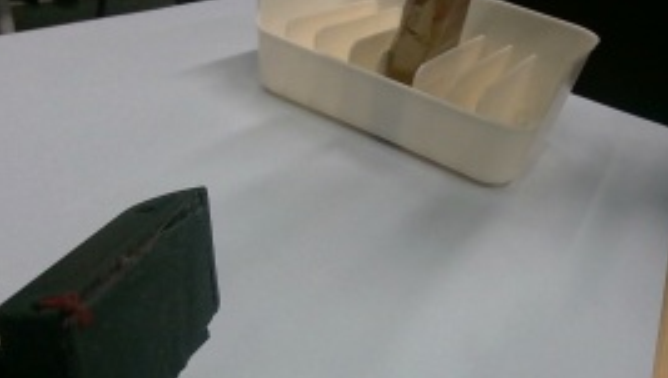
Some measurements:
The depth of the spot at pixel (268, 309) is 24.6 centimetres.
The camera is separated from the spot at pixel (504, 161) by 34.4 centimetres.
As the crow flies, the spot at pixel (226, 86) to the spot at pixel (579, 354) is 31.5 centimetres.
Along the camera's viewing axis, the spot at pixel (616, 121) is 49.9 centimetres out.
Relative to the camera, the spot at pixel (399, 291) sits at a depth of 26.6 centimetres.
